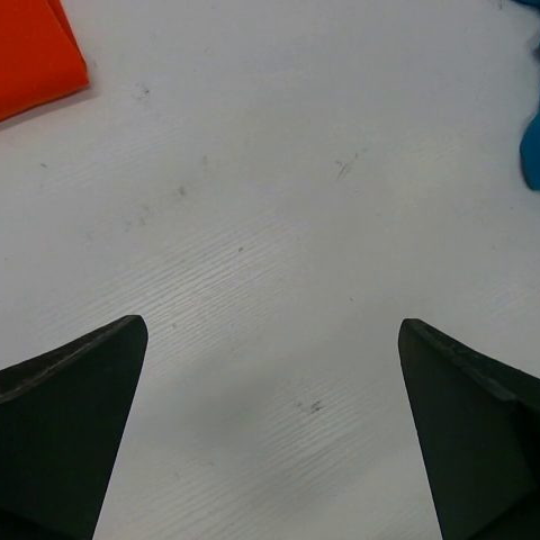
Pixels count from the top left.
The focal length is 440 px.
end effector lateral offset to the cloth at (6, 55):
19.1 centimetres left
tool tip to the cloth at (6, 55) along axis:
22.6 centimetres
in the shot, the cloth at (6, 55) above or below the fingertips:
above
